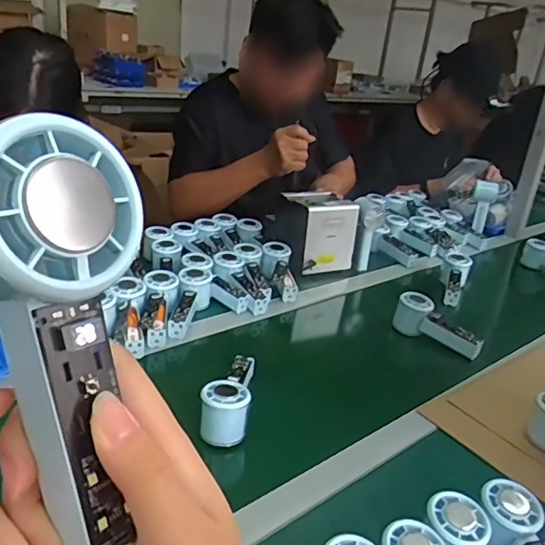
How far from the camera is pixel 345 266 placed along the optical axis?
1113 millimetres

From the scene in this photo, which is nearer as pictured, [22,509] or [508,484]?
[22,509]

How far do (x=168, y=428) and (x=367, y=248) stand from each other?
3.140 feet

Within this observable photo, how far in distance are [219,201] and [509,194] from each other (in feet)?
2.710

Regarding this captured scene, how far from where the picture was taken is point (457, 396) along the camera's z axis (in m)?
0.902

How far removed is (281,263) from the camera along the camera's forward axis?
1.005 meters

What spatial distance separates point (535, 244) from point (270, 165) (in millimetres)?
664

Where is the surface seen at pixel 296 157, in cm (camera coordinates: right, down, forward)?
(5.0, -23.6, 110.2)

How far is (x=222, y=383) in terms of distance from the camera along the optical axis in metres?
0.652

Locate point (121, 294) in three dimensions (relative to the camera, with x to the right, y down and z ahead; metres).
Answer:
(-0.227, 0.033, 0.811)

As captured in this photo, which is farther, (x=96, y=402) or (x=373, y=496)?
(x=373, y=496)

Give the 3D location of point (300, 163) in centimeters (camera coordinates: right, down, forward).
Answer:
(5.8, -22.4, 110.7)

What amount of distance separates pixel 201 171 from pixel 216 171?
65 millimetres

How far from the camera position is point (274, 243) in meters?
1.055

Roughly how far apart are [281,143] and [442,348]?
1.676 ft

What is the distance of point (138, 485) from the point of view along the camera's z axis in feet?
0.580

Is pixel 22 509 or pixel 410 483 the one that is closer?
pixel 22 509

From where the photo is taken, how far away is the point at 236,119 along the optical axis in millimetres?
1258

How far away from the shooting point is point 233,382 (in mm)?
654

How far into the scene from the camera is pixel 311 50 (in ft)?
3.684

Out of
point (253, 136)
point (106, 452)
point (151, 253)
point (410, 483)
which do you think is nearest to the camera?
point (106, 452)

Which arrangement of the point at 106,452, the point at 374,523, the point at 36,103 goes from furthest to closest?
the point at 36,103, the point at 374,523, the point at 106,452

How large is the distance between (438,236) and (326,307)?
1.158ft
